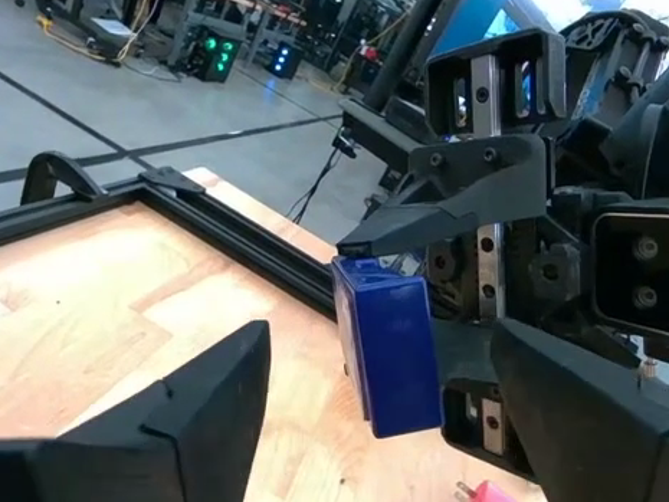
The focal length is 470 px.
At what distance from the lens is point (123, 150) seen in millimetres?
2625

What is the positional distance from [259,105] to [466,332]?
5042 mm

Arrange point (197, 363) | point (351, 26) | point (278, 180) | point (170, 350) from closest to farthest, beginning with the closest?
point (197, 363)
point (170, 350)
point (278, 180)
point (351, 26)

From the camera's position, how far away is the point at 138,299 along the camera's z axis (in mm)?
407

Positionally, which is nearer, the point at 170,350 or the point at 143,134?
the point at 170,350

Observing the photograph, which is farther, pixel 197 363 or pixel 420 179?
pixel 420 179

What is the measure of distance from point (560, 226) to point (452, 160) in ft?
0.16

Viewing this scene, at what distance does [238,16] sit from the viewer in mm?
5100

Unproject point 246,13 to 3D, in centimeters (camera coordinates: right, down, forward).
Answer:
(-96.1, -259.7, 508.9)

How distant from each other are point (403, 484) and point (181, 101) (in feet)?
12.97

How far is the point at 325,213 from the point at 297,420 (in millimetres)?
2815

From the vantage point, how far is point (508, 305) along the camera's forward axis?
195 mm

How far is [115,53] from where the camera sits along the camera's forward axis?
382.3 cm

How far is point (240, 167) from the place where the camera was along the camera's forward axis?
3.23 meters

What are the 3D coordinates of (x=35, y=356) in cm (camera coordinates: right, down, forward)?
(-20.4, 7.1, 31.5)

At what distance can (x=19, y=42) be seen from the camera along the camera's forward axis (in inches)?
126.53

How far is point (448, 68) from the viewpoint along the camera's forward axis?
203 millimetres

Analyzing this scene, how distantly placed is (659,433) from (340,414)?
1.210 ft

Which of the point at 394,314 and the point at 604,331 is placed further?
the point at 604,331

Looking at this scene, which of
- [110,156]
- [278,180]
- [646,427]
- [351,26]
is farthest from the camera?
[351,26]

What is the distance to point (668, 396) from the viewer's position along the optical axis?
0.221 ft

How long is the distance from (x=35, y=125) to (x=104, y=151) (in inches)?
13.50

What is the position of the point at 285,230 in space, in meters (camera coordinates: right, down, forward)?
(-0.068, -0.028, 0.646)
